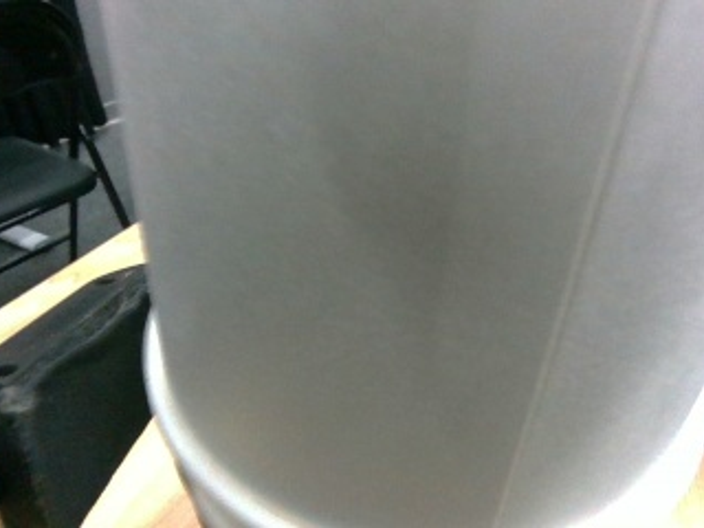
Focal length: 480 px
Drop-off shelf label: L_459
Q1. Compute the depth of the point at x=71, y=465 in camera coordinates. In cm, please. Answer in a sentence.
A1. The depth at the point at x=71, y=465 is 6.6 cm.

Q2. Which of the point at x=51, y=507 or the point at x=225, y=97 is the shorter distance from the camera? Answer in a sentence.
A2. Measured from the camera, the closer of the point at x=51, y=507 and the point at x=225, y=97 is the point at x=225, y=97.

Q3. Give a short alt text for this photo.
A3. Close-up of a curved grey surface with a seam

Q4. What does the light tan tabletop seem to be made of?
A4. Wood

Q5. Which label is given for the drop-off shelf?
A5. The drop-off shelf's label is L_459.

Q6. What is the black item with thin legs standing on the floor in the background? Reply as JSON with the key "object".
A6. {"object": "chair"}

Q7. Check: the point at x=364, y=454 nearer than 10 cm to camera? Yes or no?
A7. yes

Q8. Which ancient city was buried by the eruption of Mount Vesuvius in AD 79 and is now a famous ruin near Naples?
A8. The city was Pompeii.

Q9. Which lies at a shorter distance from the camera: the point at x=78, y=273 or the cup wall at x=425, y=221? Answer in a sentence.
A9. Of the point at x=78, y=273 and the cup wall at x=425, y=221, the camera is closer to the cup wall at x=425, y=221.

